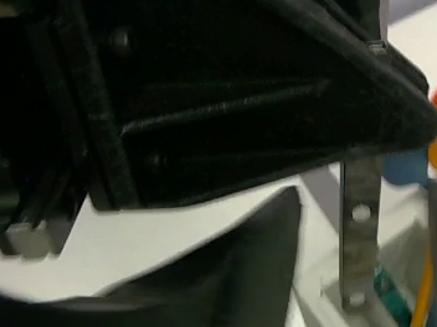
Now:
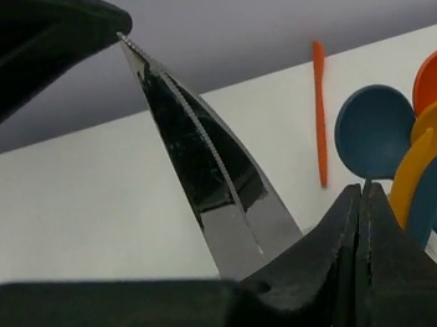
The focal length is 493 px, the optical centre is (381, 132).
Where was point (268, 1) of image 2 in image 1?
hidden
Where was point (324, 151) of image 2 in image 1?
hidden
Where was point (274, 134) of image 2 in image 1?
hidden
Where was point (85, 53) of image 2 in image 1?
moved
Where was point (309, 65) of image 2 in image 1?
hidden
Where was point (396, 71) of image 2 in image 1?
hidden
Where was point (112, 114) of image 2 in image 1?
hidden
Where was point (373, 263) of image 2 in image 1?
on the gripper
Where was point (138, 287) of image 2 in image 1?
on the gripper
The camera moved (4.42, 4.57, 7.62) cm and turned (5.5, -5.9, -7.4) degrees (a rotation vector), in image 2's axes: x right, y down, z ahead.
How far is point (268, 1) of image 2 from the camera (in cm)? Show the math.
Same point in image 1: hidden, so can't triangulate
Depth by eye ≈ 46.7 cm
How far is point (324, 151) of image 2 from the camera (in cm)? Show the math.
Same point in image 1: hidden, so can't triangulate
Depth by eye ≈ 41.7 cm
